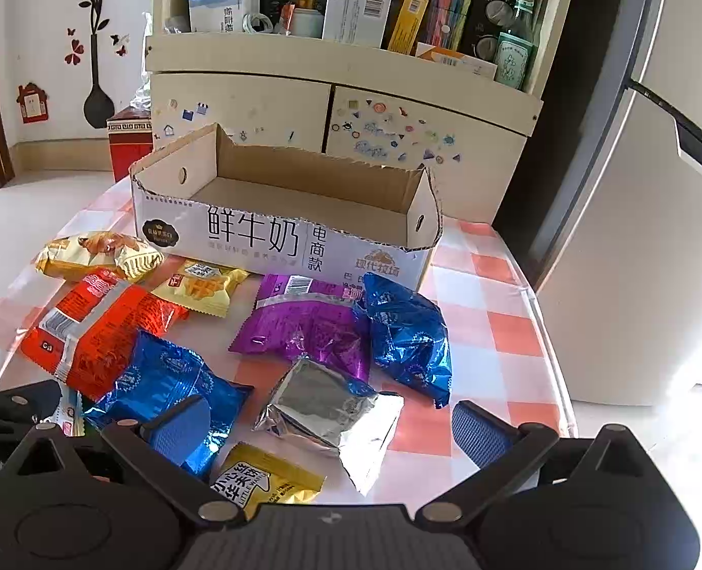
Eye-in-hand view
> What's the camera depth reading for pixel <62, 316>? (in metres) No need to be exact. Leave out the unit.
0.21
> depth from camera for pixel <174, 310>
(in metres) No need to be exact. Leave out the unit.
0.27
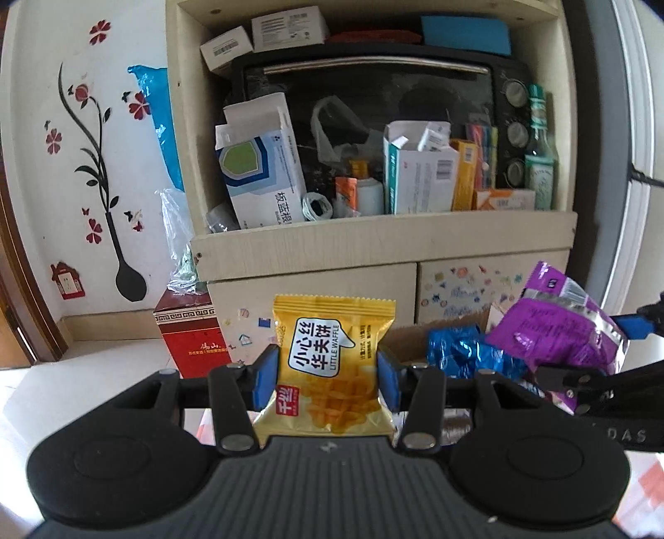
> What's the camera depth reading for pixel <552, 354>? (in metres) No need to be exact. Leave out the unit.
0.14
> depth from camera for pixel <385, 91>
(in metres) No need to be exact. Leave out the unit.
0.36
